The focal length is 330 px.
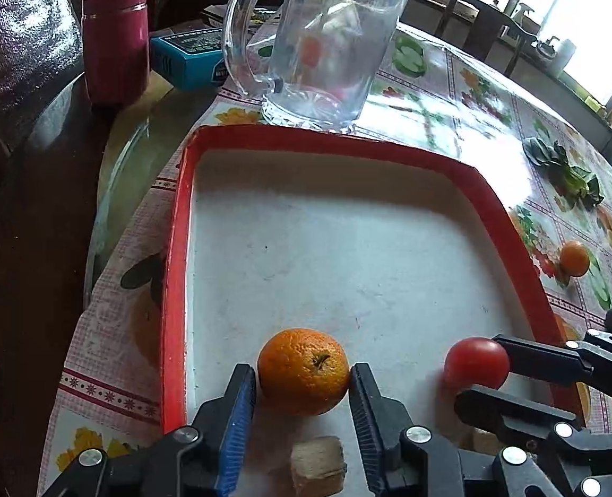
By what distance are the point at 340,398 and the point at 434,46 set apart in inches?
18.57

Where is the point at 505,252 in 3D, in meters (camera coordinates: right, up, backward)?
(0.138, 0.001, -0.196)

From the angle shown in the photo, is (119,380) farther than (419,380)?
No

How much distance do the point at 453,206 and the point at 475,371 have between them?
13.3cm

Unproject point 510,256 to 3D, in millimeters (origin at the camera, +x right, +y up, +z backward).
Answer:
(139, -1, -193)

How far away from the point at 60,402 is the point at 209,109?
23.0 centimetres

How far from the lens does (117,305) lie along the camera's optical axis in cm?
13.1

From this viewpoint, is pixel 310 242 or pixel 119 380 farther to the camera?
pixel 310 242

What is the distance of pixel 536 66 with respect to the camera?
3.663 feet

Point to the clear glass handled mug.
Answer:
(322, 31)

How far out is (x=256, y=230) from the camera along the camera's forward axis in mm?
171

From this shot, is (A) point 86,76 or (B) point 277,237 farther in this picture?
(A) point 86,76

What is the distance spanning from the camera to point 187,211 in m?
0.151

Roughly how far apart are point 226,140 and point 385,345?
0.467 ft

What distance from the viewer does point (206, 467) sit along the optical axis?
6.4cm

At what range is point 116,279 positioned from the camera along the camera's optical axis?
138 mm

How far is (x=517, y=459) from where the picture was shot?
0.056 meters

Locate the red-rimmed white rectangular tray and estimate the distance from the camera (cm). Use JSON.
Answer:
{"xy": [172, 280], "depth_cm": 11.5}

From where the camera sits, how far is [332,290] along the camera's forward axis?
161 millimetres
